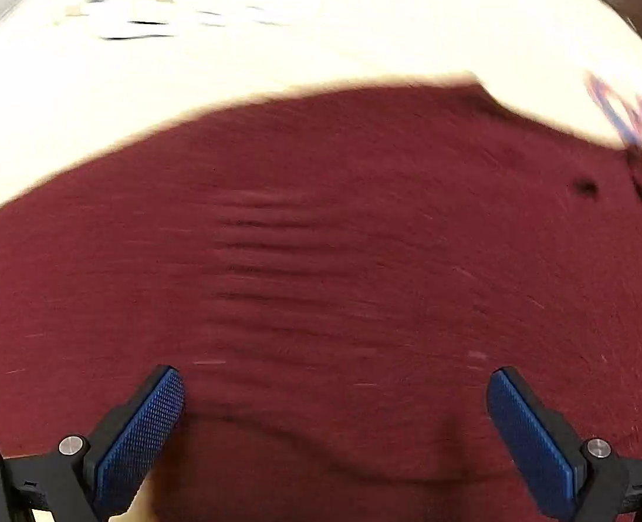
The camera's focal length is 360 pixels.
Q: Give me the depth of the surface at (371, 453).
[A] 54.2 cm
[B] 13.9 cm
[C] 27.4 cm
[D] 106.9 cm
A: B
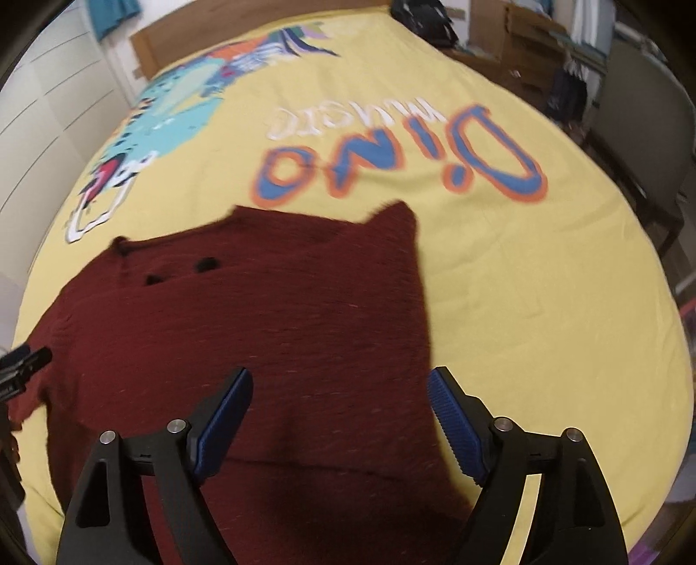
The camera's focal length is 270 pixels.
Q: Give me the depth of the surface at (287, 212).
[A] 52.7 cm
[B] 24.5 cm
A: B
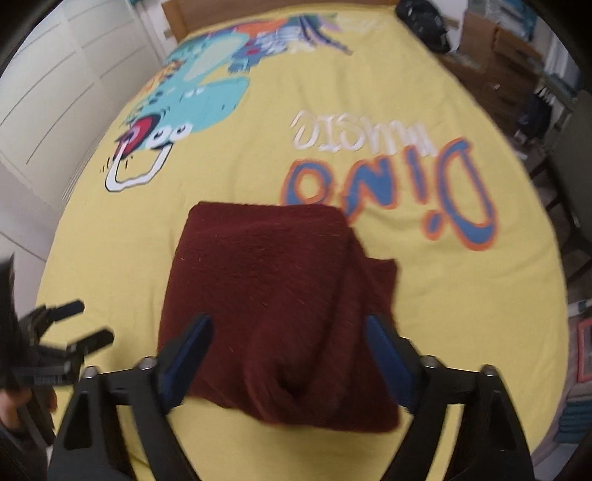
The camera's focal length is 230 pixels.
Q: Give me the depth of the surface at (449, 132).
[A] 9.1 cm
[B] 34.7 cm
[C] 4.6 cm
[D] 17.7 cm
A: B
